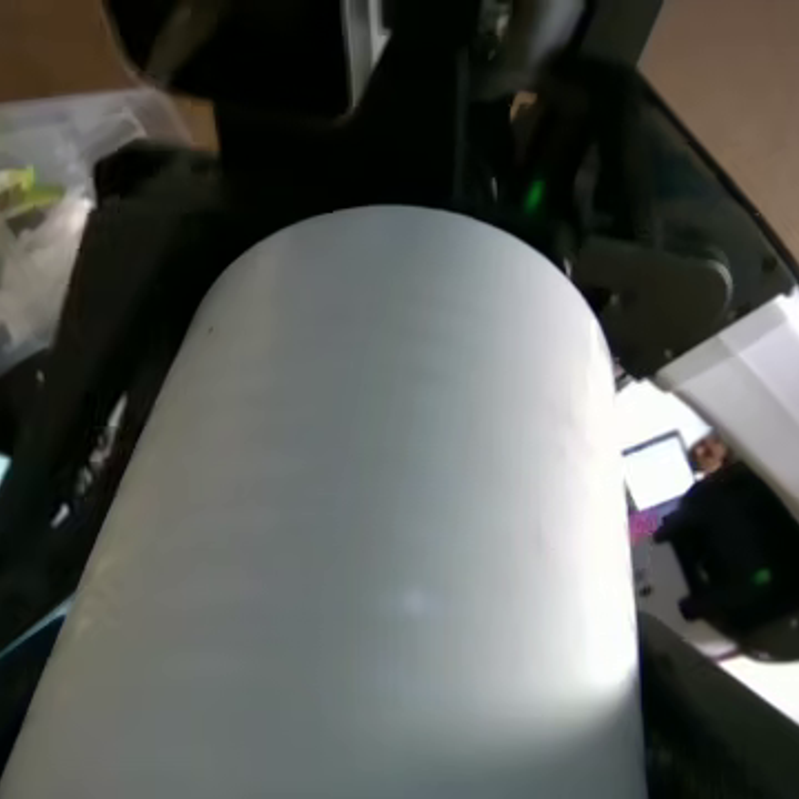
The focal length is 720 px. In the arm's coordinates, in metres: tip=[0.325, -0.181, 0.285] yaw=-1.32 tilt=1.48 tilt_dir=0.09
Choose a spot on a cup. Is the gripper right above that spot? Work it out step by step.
Cup: pixel (376, 511)
Where the gripper would land: (332, 655)
Gap right in the image ≈ -0.026 m, after correcting for the viewing angle (in raw pixels, the point is right of the landing spot)
Gap up in the image ≈ -0.006 m, after correcting for the viewing angle (in raw pixels, the point is above the landing spot)
Image right, in the arm's axes = (cos(yaw), sin(yaw)) = (cos(-1.32), sin(-1.32)) = (0.248, -0.969)
Image up, in the arm's axes = (-sin(yaw), cos(yaw)) = (0.969, 0.248)
Move = gap right · image right + gap up · image up = -0.026 · (0.248, -0.969) + (-0.006) · (0.969, 0.248) = (-0.012, 0.024) m
New position = tip + move = (0.325, -0.181) + (-0.012, 0.024) = (0.313, -0.157) m
Distance to move = √((-0.012)² + 0.024²) = 0.027 m
Lined up (within 0.02 m)? 0.027 ≥ 0.02, so no
